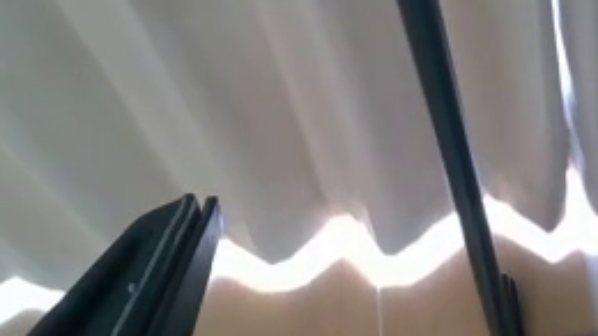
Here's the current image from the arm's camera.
Q: The spot at pixel (258, 265) or the spot at pixel (97, 146), which one's closer?
A: the spot at pixel (97, 146)
Q: How do the spot at pixel (21, 54) and the spot at pixel (244, 288) compare, which is closer to the camera?
A: the spot at pixel (21, 54)
Q: Looking at this photo, what's the depth of the spot at pixel (67, 247)?
A: 94.6 cm
Q: Estimate how far the spot at pixel (67, 247) lies from the spot at pixel (258, 265) in the physical scene.
A: 22.5 cm
Q: please estimate depth for the spot at pixel (146, 67)
A: 71.7 cm
Q: Where along the depth axis is the spot at pixel (389, 162), counting from the camera?
A: 76.9 cm
